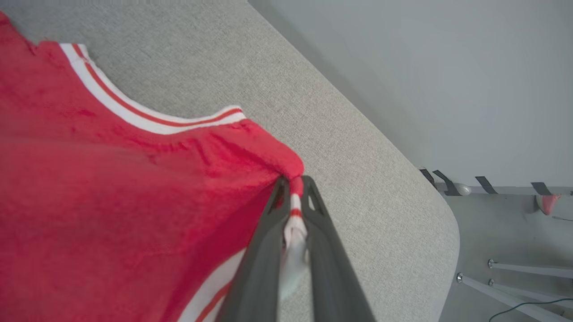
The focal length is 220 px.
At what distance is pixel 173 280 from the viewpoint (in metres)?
0.162

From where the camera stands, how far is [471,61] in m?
0.308

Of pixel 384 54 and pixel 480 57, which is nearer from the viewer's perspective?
pixel 480 57

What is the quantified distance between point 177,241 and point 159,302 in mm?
47

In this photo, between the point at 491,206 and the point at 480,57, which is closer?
the point at 480,57

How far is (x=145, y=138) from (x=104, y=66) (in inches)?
2.51

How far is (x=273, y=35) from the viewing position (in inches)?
9.26

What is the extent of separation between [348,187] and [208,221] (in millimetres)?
153

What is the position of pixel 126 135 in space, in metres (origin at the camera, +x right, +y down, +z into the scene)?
(-0.116, -0.018, 0.158)

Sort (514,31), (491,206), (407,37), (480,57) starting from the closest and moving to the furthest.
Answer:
(514,31) → (480,57) → (407,37) → (491,206)

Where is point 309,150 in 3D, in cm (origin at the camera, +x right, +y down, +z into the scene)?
(2.6, -0.9, 23.1)

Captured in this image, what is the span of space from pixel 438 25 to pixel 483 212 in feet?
3.949

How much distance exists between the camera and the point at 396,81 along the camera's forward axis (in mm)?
415

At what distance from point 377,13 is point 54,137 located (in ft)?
1.379

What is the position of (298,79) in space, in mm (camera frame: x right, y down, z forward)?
(14, -88, 240)

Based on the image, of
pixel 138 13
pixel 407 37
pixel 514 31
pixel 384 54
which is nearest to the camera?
pixel 138 13

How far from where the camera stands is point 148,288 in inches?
6.17

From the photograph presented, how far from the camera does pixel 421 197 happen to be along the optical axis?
31.1 centimetres

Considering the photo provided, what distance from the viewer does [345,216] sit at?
0.785ft

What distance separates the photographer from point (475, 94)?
1.114 ft

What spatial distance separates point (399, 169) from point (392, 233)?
0.086 metres

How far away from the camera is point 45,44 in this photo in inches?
5.72

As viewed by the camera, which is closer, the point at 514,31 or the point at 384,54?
the point at 514,31
